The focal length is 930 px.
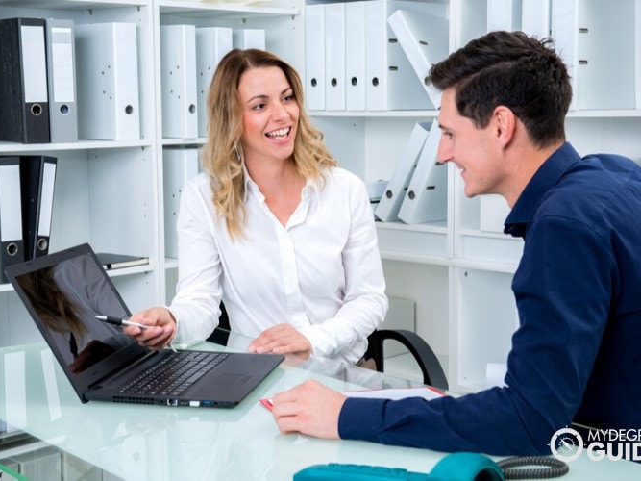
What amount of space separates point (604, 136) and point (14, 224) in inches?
69.7

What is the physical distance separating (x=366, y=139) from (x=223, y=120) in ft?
3.88

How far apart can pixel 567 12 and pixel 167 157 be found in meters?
1.28

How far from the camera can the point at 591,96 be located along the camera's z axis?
2623mm

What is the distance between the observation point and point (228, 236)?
2.36m

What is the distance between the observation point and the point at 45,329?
1.53 m

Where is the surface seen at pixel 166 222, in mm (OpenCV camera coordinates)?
(-493, -57, 2984)

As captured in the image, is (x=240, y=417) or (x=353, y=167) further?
(x=353, y=167)

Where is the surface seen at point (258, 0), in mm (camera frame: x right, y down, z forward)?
(-202, -788, 3061)

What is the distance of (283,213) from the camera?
2.40 m

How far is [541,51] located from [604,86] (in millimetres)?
1274

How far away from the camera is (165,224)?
2985 mm

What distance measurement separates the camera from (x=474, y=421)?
4.07ft

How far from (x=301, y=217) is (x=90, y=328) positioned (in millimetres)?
817

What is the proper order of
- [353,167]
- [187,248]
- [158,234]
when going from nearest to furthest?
[187,248] → [158,234] → [353,167]

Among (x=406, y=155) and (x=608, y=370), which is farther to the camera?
(x=406, y=155)

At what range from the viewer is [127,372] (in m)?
1.66

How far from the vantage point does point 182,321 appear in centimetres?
202

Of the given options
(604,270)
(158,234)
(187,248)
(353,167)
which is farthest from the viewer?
(353,167)

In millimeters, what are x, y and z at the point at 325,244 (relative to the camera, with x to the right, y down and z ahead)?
(12, 11, 2383)

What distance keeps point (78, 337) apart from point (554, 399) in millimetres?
826

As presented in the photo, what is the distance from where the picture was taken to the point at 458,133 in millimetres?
1481

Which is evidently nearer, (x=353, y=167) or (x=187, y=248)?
(x=187, y=248)
